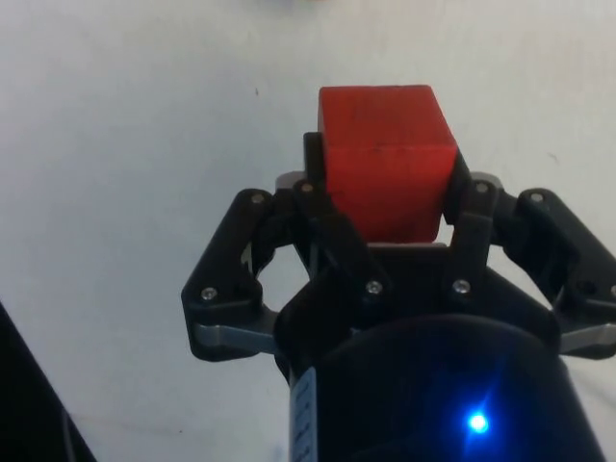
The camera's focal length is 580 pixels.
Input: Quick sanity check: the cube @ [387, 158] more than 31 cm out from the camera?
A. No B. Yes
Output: A.
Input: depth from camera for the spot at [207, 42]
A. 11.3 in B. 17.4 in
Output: B.
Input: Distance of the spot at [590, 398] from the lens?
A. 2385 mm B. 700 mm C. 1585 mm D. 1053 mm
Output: B.
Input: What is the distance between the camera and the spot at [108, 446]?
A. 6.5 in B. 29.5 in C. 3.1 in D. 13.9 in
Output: B.
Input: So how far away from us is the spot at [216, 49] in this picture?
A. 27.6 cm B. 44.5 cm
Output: B.
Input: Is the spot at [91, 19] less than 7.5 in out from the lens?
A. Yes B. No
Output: B.
